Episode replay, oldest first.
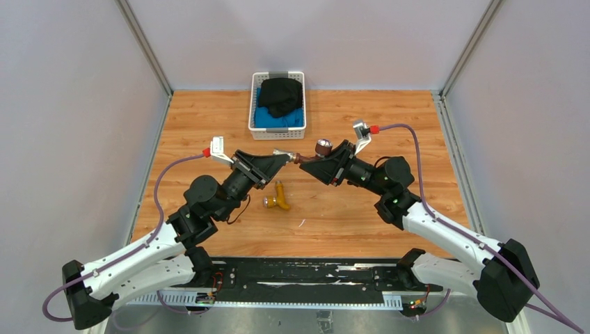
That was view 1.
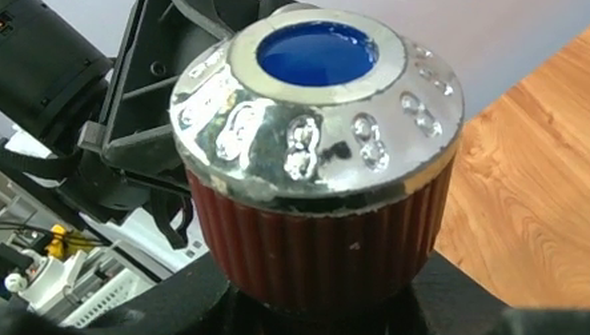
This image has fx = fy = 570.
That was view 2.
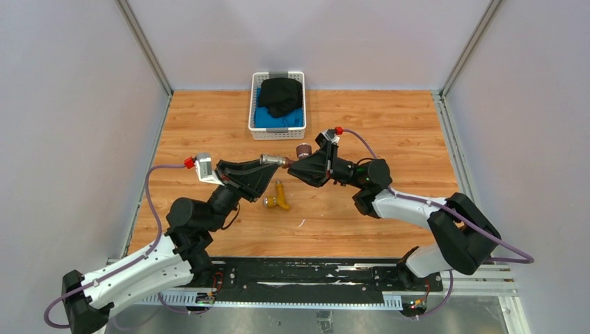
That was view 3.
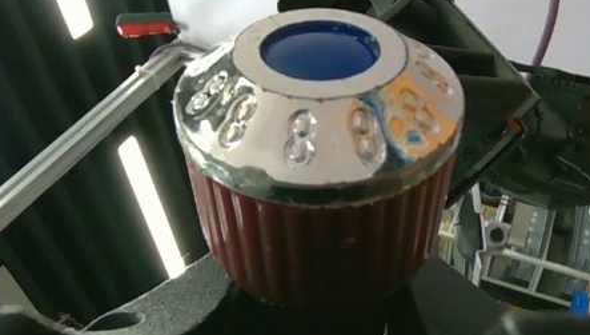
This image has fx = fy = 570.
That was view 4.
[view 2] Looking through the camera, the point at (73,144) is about 31.3 cm away.
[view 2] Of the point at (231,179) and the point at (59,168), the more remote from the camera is the point at (59,168).
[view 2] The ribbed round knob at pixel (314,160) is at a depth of 7.1 cm.
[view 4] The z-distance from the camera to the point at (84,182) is 322.3 cm.
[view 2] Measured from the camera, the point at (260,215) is 7.4 cm away.
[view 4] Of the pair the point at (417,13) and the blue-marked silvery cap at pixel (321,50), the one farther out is the point at (417,13).
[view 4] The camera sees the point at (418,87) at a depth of 7.8 cm.
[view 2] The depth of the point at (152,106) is 21.6 cm.
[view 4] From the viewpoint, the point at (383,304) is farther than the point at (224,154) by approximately 2.0 cm.
